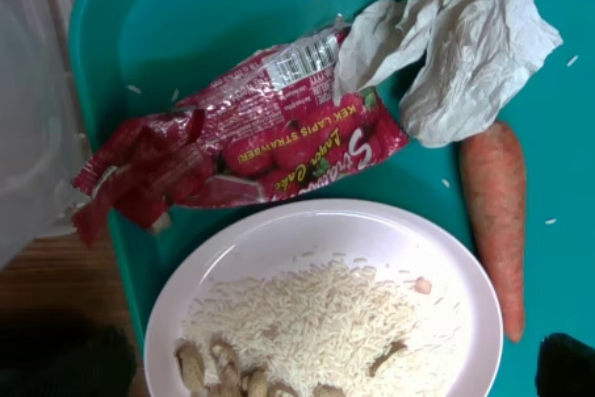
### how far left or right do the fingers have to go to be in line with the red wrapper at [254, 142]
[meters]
0.034 meters to the left

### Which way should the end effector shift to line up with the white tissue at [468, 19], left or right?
right

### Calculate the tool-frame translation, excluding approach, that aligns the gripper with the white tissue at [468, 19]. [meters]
0.044 meters to the right, 0.064 meters up

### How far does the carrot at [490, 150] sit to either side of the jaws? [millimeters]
69 millimeters to the right

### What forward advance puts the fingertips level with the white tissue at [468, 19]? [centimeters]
7.9 centimeters

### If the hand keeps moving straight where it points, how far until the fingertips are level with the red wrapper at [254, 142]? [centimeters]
10.3 centimeters

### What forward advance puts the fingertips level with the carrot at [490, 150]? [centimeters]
10.9 centimeters

